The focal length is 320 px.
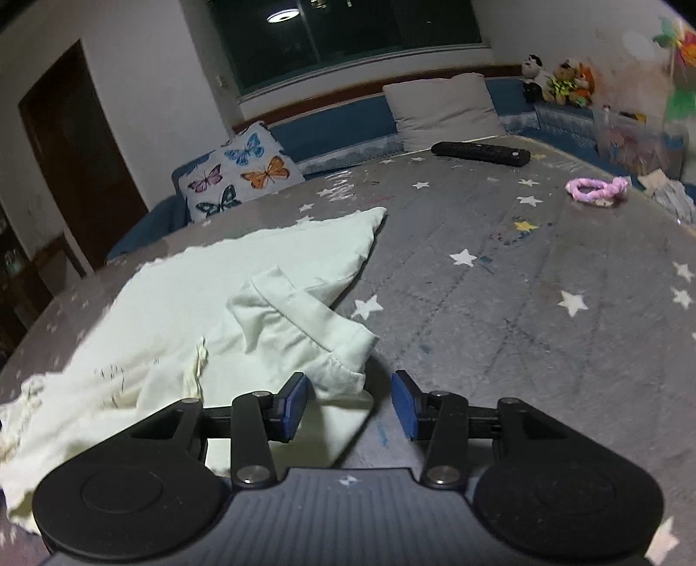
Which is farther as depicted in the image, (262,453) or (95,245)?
(95,245)

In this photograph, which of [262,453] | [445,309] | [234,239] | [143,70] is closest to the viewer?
[262,453]

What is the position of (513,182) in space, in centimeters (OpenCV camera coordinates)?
(20.1, -14.4, 33.7)

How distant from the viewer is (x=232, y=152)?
60.19 inches

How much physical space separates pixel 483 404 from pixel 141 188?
2.444 metres

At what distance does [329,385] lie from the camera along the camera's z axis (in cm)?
14.5

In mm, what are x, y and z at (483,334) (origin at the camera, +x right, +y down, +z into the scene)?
(82, 20, 183)

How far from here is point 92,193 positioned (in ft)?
5.964

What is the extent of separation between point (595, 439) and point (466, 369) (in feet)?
0.272

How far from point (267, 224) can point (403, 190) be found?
188 mm

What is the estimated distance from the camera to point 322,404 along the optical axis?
0.148 m

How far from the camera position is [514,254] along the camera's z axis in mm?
233

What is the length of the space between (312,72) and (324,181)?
211.6cm

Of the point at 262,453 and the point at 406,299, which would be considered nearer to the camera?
the point at 262,453

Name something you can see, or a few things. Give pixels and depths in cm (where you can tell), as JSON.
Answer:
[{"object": "pink hair tie", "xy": [596, 190]}, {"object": "black remote", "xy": [481, 153], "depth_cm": 41.1}]

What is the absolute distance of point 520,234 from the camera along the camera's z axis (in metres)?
0.250

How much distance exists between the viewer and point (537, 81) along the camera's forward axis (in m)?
1.373

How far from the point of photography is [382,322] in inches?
8.52
